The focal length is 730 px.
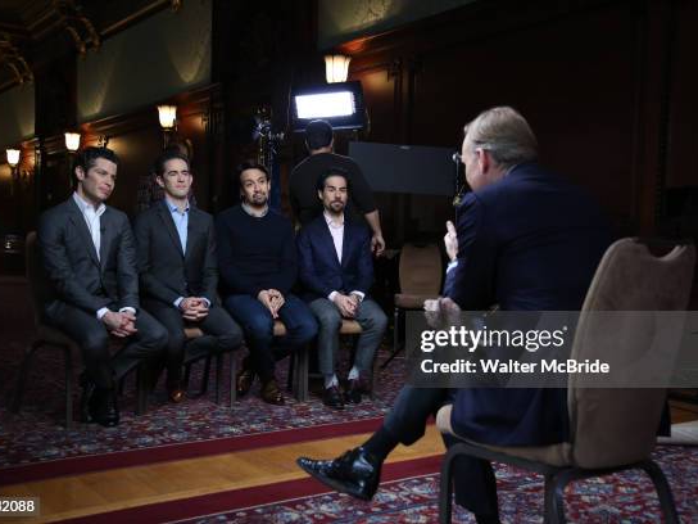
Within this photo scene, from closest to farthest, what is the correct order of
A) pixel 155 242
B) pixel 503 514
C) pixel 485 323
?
pixel 485 323 < pixel 503 514 < pixel 155 242

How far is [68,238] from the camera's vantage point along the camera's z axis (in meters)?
3.40

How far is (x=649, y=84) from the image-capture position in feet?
16.0

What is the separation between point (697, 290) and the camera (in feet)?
15.4

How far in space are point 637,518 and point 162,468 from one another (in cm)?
168

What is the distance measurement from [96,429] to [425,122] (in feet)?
14.3

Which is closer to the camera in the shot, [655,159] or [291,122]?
[655,159]

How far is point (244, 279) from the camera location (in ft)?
13.1

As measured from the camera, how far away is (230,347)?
3.69 m

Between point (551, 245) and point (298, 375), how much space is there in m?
2.58

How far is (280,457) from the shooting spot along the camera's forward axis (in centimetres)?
293

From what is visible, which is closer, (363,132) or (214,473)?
(214,473)

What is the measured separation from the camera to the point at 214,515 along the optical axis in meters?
2.27

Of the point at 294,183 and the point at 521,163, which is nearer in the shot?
the point at 521,163

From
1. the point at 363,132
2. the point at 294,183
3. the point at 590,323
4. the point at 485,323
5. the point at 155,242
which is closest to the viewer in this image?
the point at 590,323

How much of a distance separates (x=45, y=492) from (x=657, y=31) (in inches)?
176

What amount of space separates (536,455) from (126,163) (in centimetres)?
1129

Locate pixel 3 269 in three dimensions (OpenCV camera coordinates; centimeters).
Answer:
(-758, 15, 1584)

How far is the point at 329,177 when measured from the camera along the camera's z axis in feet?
13.7

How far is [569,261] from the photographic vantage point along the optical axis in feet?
5.28

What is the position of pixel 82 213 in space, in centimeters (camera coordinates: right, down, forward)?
(-128, -23, 347)

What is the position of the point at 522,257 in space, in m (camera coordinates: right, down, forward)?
(0.38, -0.01, 1.62)

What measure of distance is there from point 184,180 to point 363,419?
5.11 ft
